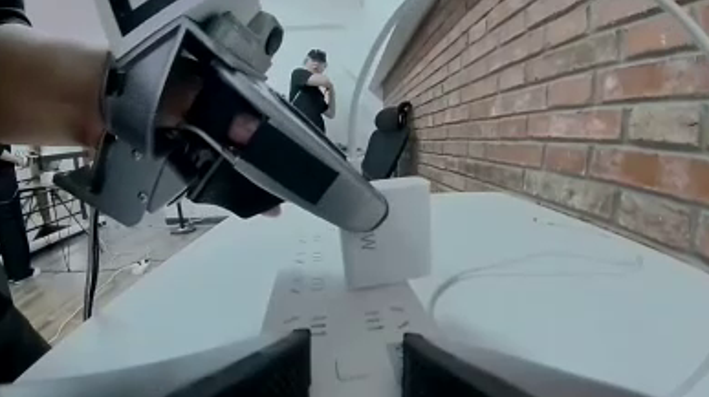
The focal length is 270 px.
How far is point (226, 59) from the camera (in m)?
0.101
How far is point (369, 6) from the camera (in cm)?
206.3
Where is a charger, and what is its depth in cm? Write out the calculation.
Location: (391, 235)
Edge pixels: (341, 235), (430, 231)
Span in the image = sqrt((430 - 341)**2 + (235 - 231)**2) = 89 px
Actual span ~ 5.2 cm
Depth = focal length * actual span / span in the image = 270 * 5.2 / 89 = 15.8 cm
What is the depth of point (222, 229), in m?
0.420
